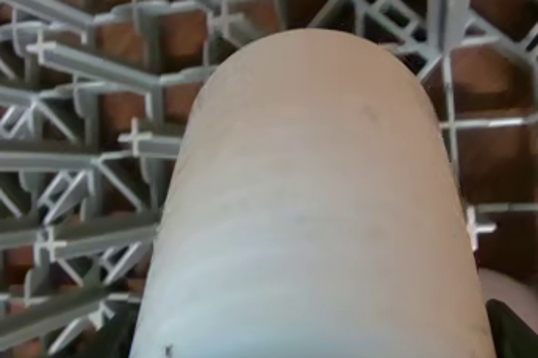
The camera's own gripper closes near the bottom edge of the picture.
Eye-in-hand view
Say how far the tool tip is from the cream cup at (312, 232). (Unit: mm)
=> approx. 30 mm
